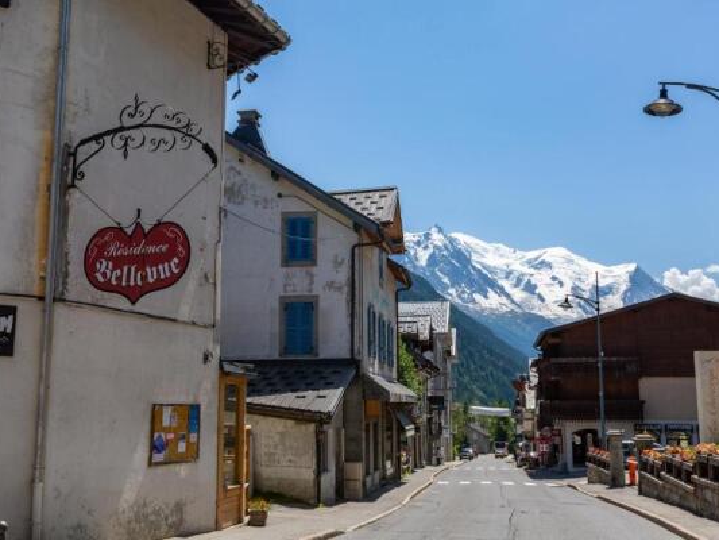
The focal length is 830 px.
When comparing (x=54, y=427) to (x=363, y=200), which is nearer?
(x=54, y=427)

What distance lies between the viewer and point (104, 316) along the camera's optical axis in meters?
12.8

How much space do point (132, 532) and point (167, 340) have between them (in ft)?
10.5

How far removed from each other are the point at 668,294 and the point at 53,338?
4908cm

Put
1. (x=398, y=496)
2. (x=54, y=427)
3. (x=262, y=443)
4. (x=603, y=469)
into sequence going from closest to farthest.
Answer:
(x=54, y=427) < (x=262, y=443) < (x=398, y=496) < (x=603, y=469)

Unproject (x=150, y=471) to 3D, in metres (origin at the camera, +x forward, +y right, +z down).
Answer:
(13.77, -3.48, 3.35)

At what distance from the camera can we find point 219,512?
15.7m

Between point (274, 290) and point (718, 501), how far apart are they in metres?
14.4

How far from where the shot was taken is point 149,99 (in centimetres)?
1425

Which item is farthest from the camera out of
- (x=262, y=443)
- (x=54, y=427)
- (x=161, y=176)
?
(x=262, y=443)

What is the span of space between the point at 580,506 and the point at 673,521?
661cm

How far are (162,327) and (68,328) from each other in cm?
235

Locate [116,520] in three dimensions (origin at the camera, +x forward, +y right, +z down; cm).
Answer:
(1279, -376, 387)

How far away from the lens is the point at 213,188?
1604 cm

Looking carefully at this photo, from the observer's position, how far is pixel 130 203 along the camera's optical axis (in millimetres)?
13656

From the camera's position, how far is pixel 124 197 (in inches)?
533

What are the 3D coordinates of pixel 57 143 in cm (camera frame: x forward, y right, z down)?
(1216, -445, -186)

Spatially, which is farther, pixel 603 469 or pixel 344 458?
pixel 603 469

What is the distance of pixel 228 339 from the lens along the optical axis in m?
26.9

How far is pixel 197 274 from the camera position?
15390 millimetres

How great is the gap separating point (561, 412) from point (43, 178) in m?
47.8

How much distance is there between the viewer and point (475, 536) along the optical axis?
52.5 feet

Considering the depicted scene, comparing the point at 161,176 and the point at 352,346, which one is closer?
the point at 161,176
